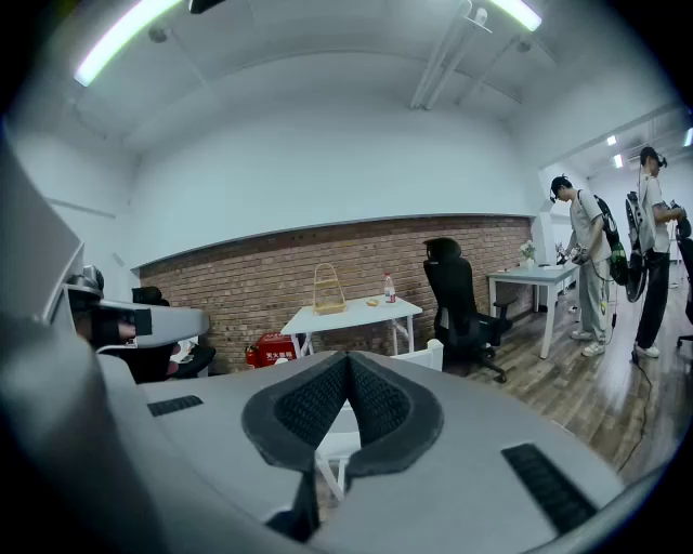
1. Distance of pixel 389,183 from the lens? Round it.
~52 inches
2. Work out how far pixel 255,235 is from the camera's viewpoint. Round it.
~50 inches
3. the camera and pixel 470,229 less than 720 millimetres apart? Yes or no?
no
